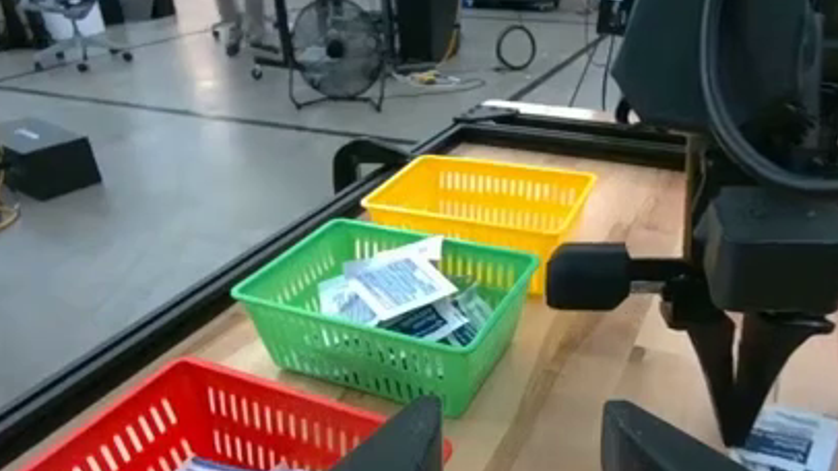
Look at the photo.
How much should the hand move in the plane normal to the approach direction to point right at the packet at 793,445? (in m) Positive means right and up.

(0.158, -0.127)

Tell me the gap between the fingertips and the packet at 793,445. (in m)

0.286

